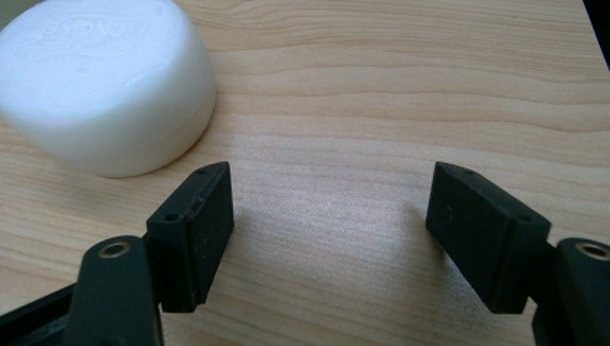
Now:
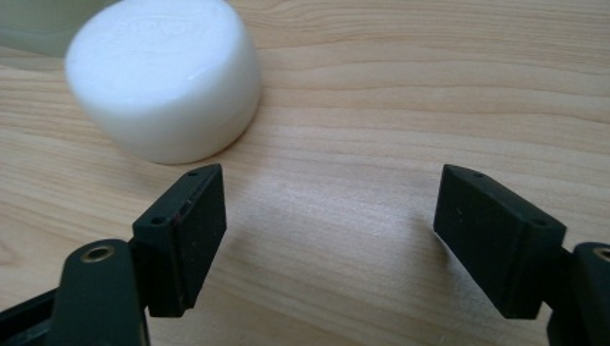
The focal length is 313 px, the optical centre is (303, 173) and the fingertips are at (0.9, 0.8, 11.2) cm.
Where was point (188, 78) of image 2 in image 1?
[128, 83]
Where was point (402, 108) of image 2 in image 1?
[364, 116]
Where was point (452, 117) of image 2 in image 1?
[415, 125]
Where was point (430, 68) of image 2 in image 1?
[395, 73]
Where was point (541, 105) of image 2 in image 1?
[504, 113]
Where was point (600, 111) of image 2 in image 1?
[560, 119]
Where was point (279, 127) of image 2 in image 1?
[236, 136]
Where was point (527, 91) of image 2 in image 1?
[490, 98]
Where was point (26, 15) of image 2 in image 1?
out of view
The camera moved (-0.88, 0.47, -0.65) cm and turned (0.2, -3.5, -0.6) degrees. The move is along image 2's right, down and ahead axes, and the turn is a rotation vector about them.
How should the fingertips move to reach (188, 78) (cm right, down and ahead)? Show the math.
Match in image 1: (128, 83)
Lens distortion: small
With the camera's turn undone = (128, 83) rotated by (-0.2, 3.5, 0.6) degrees = (153, 85)
Parallax in x = 153 − 188 = -35 px
Pixels from centre = 153 − 303 = -150 px
Depth = (focal length × move right − pixels from centre × move ahead) ÷ parallax = (313 × (-0.88) − (-150) × (-0.65)) ÷ (-35) = (-275.44 − 97.5) ÷ (-35) = -372.94 ÷ (-35) = 10.7 cm
Right of the camera = (x − centre x) × depth ÷ focal length = (188 − 303) × 10.7 ÷ 313 = -3.9 cm
Down from the camera = (y − centre y) × depth ÷ focal length = (78 − 173) × 10.7 ÷ 313 = -3.2 cm
From the fingertips = (right, down, depth) − fingertips = (-3.9, -3.2, 10.7) − (0.9, 0.8, 11.2) = (-4.8, -4.0, -0.5) cm
Is that point where the fingertips would close? no
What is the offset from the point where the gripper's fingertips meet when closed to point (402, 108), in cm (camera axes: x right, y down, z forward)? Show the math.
Match in image 1: (364, 116)
Lens distortion: small
With the camera's turn undone = (364, 116) rotated by (-0.2, 3.5, 0.6) degrees = (385, 117)
Parallax in x = 385 − 402 = -17 px
Pixels from centre = 385 − 303 = 82 px
Depth = (focal length × move right − pixels from centre × move ahead) ÷ parallax = (313 × (-0.88) − 82 × (-0.65)) ÷ (-17) = (-275.44 − (-53.3)) ÷ (-17) = -222.14 ÷ (-17) = 13.1 cm
Right of the camera = (x − centre x) × depth ÷ focal length = (402 − 303) × 13.1 ÷ 313 = 4.1 cm
Down from the camera = (y − centre y) × depth ÷ focal length = (108 − 173) × 13.1 ÷ 313 = -2.7 cm
From the fingertips = (right, down, depth) − fingertips = (4.1, -2.7, 13.1) − (0.9, 0.8, 11.2) = (3.2, -3.5, 1.9) cm
Is that point where the fingertips would close? no
